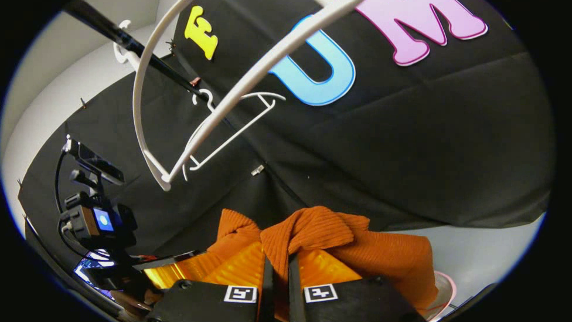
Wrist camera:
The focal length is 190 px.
What is the distance between the camera and the spot at (384, 132)? Tell me briefly. About 527 mm.
What's the depth to the spot at (178, 153)? Tell me briefly. 949 mm or so.
Report the depth value at the spot at (349, 145). Tell me briefly. Depth: 659 mm.
Range to the spot at (387, 221)? Tell me briefly. It's roughly 868 mm from the lens.
How much greater is the camera distance to the spot at (184, 179) than to the spot at (383, 35)? Tell me briefly. Something like 518 mm.
i need the depth for the spot at (421, 130)
Tell me briefly. 435 mm.
